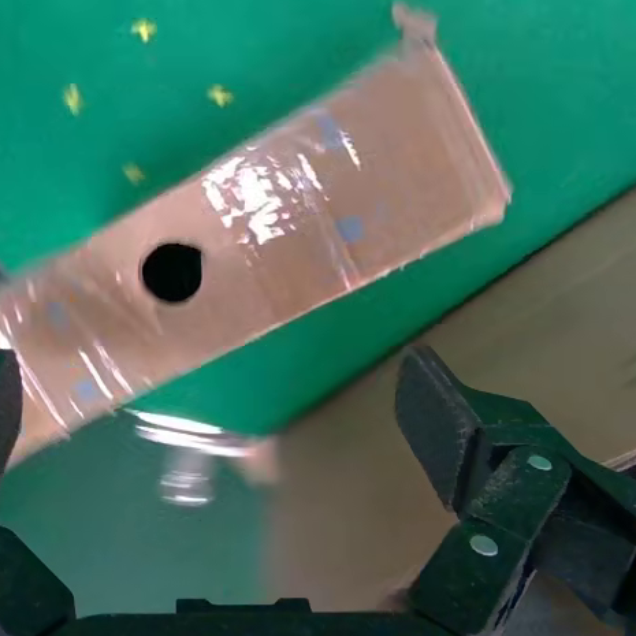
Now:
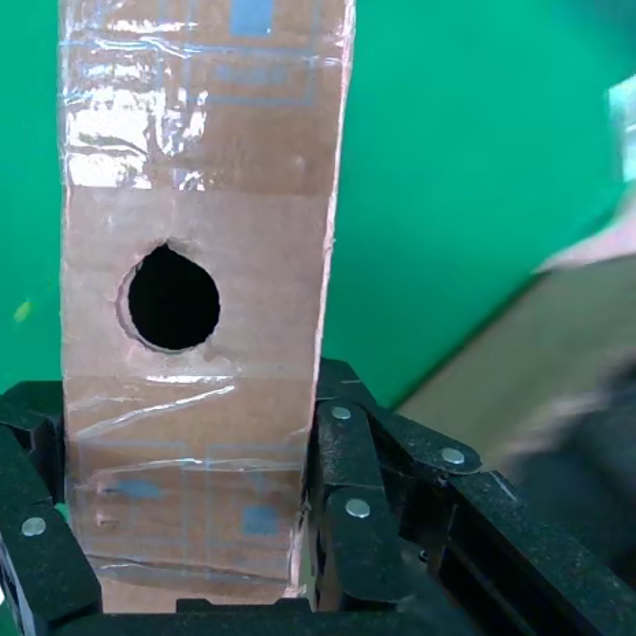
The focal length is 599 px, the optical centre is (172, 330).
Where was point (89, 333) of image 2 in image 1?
moved
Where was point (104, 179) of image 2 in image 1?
moved
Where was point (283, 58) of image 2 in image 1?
moved
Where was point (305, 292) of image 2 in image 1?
moved
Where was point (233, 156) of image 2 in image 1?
moved
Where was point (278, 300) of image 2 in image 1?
moved
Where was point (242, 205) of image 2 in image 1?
moved
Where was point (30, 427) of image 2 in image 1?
on the gripper
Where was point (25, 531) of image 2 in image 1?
on the gripper
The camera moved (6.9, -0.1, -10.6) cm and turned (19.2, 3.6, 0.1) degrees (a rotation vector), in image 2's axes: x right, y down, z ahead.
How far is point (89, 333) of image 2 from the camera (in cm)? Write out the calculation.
In image 1: it moved, so can't triangulate
Estimated depth ≈ 11.4 cm
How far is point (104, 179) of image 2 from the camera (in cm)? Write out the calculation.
In image 1: it moved, so can't triangulate
Estimated depth ≈ 10.7 cm
